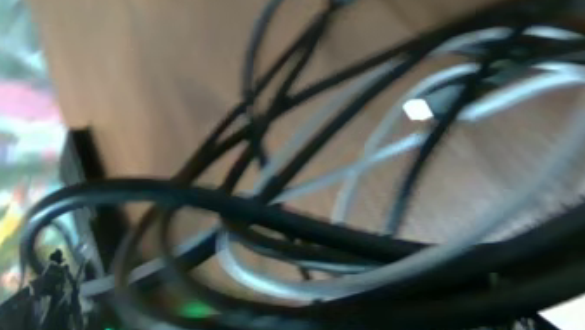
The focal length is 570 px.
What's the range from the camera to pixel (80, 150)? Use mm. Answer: It's roughly 512 mm from the lens.
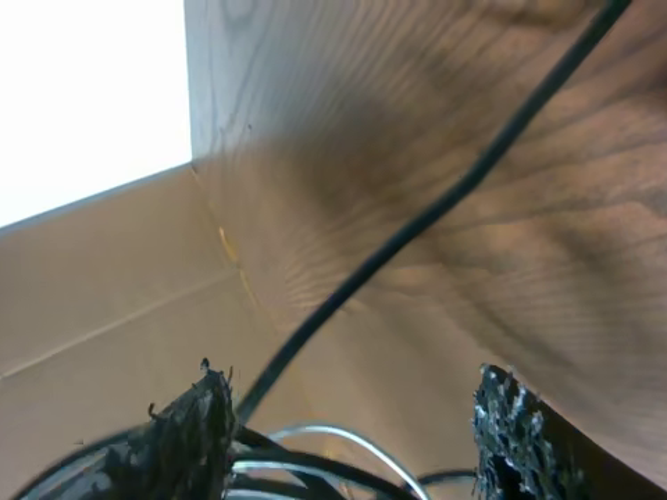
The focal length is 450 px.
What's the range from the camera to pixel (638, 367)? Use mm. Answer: It's roughly 148 mm from the lens.
